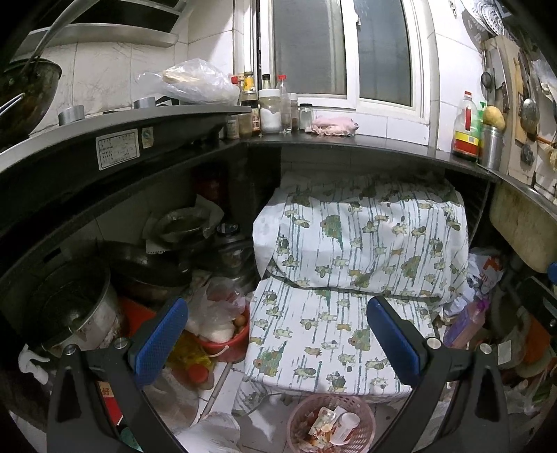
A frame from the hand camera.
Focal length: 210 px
**Quick one: how much further out is the patterned cloth at (348, 279) than the dark counter at (348, 145) in inches?**
6.4 inches

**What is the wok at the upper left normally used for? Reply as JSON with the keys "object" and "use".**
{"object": "wok", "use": "frying and stir-frying food"}

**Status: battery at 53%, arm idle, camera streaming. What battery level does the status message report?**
53%

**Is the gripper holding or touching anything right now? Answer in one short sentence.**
No, the gripper is open and isn't holding anything.

**Where along the depth axis is point (302, 317), counting from the camera in inches?**
23.2 inches

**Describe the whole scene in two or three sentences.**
This is a kitchen with a dark counter running around it beneath a white-framed window, with bottles and jars standing on top. Pots, bags and basins are crowded underneath, and a white cloth with a green leafy pattern hangs below the window. An open gripper with two dark, blue-marked fingers reaches in from the bottom of the view.

**Judge whether point (274, 63) lies more than 67 inches away from the camera.**
No

**Where along the depth axis is the red bowl at (226, 345), counting from the camera in inches?**
23.3 inches

